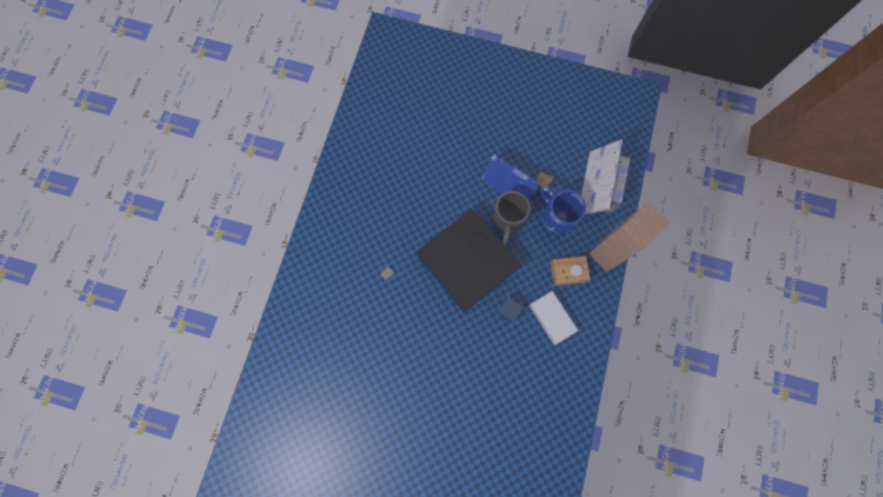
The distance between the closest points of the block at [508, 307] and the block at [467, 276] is 3.2 cm.
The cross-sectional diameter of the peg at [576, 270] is 2.3 cm.
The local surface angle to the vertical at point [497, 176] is 36°.
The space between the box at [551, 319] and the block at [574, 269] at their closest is 1.8 cm.
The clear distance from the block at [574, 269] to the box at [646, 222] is 1.8 cm.
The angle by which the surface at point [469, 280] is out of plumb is 90°.
